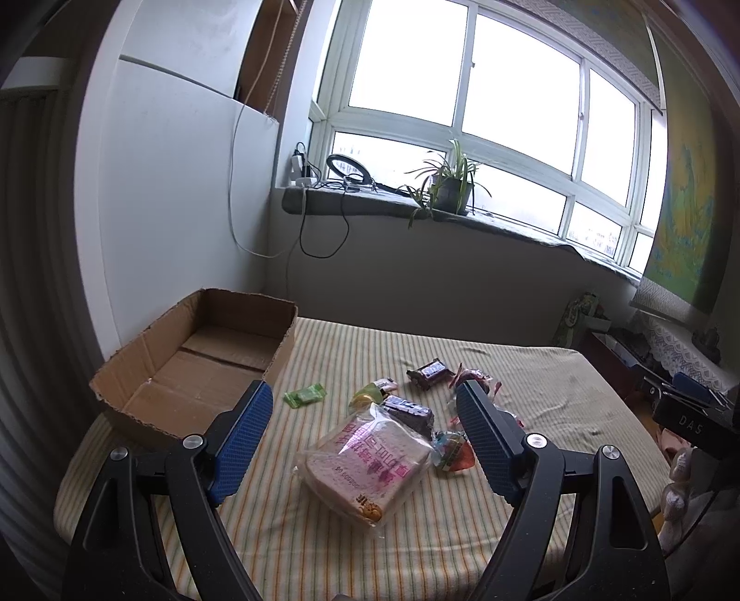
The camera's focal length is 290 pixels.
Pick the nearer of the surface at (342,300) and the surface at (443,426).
surface at (443,426)
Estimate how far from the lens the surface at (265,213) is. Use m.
0.75
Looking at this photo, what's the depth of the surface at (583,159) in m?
1.27
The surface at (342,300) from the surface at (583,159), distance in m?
1.83
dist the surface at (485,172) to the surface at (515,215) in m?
0.32
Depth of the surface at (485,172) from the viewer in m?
1.40
